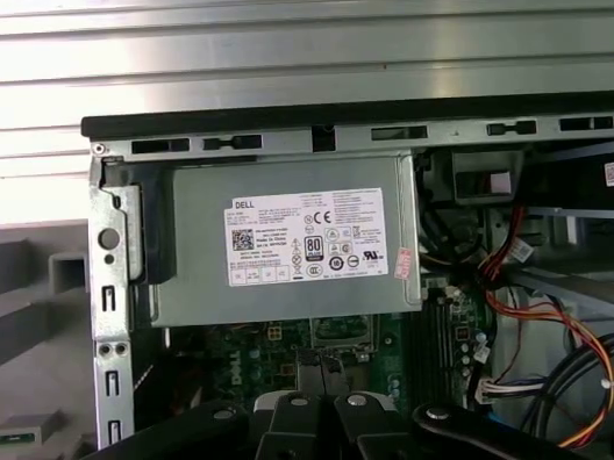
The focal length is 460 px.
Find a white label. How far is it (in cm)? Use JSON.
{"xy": [305, 236], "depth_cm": 22.3}
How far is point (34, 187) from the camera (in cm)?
37.6
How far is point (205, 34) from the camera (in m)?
0.383
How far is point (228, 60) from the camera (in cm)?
38.3
